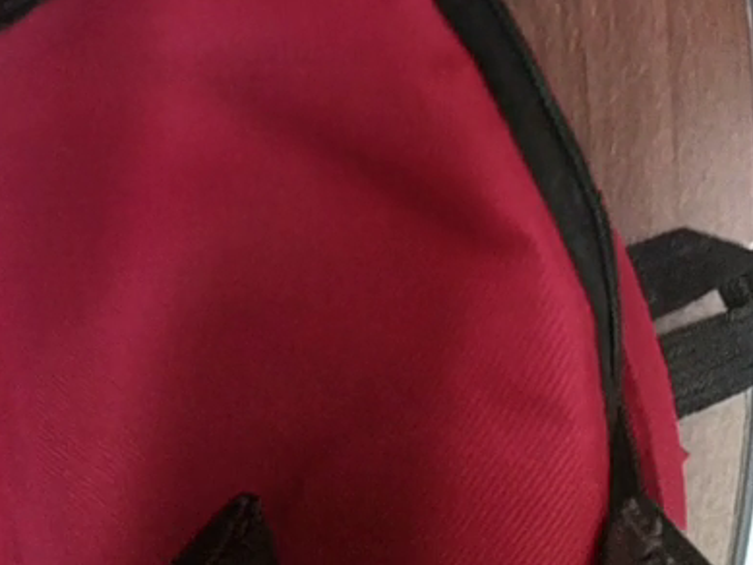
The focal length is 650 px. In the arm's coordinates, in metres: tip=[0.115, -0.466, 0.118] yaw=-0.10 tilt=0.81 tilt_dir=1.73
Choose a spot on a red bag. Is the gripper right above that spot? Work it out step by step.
Red bag: at (219, 240)
Going straight down, the gripper lands at: (440, 531)
Error right in the image ≈ -0.039 m
Error up in the image ≈ 0.047 m
Image right, in the arm's axes = (cos(yaw), sin(yaw)) = (cos(-0.10), sin(-0.10)) = (0.995, -0.100)
Image up, in the arm's axes = (-sin(yaw), cos(yaw)) = (0.100, 0.995)
Move = error right · image right + error up · image up = -0.039 · (0.995, -0.100) + 0.047 · (0.100, 0.995) = (-0.034, 0.051) m
Target = tip + move = (0.115, -0.466) + (-0.034, 0.051) = (0.081, -0.415) m
Length of the move = √((-0.034)² + 0.051²) = 0.061 m
Lined up (within 0.02 m)? 0.061 ≥ 0.02, so no
